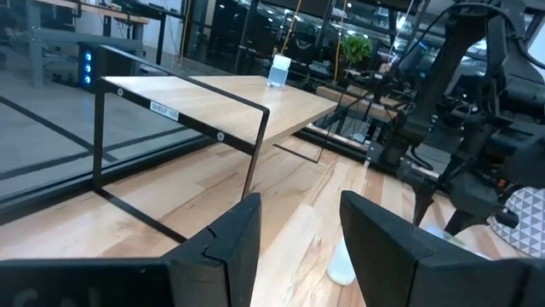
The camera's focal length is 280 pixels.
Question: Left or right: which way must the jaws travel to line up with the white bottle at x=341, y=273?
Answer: Right.

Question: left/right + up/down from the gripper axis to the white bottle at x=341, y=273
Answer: Right 3 in, down 7 in.

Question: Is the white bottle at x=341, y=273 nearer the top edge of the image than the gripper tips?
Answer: No.

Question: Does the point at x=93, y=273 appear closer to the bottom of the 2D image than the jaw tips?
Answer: Yes.

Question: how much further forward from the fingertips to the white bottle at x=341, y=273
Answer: Roughly 6 in.

